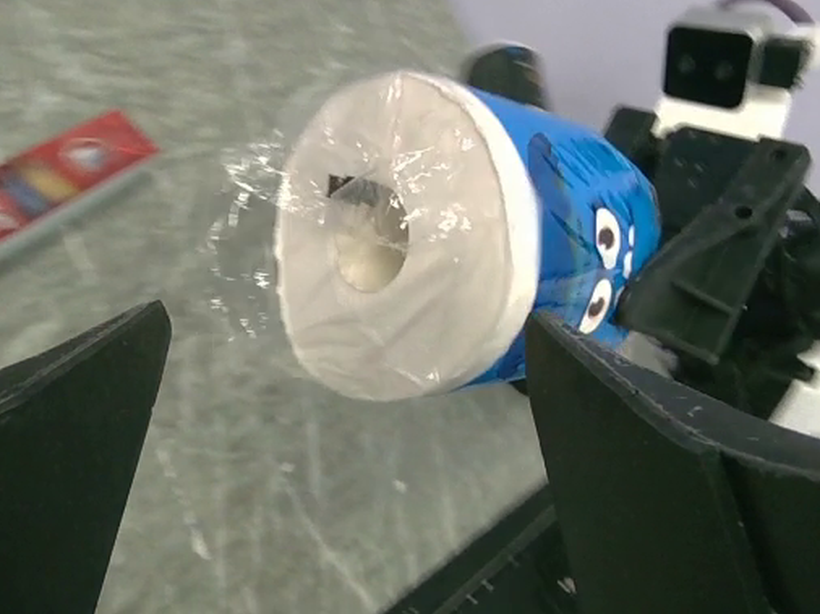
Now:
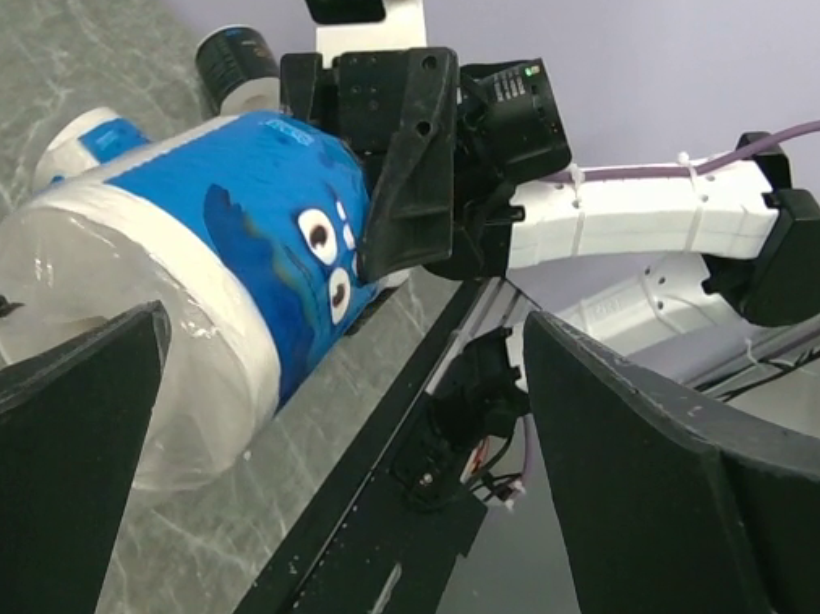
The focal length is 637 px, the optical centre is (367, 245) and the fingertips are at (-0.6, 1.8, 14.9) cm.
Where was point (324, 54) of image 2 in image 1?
[661, 120]
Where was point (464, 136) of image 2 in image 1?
[773, 264]
